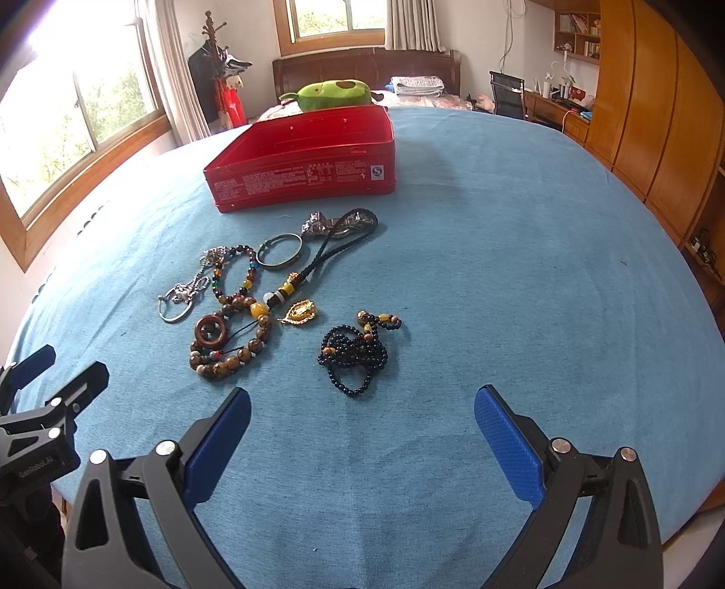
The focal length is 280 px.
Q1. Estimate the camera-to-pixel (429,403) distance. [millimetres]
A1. about 172 millimetres

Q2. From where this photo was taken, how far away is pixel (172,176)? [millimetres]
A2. about 492 millimetres

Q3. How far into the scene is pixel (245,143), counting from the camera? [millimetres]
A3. about 397 millimetres

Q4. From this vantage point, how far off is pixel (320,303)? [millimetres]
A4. about 228 millimetres

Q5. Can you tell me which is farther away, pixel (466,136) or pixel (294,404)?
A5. pixel (466,136)

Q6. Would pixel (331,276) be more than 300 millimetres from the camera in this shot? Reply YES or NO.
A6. NO

